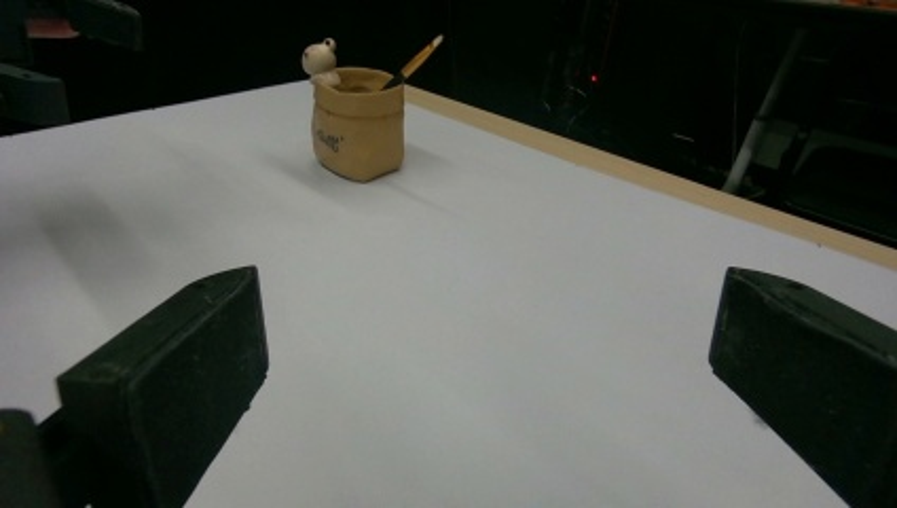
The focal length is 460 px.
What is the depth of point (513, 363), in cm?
23.9
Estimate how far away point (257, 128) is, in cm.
48.7
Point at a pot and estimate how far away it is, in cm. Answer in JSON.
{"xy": [358, 123], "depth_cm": 36.6}
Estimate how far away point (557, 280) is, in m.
0.298
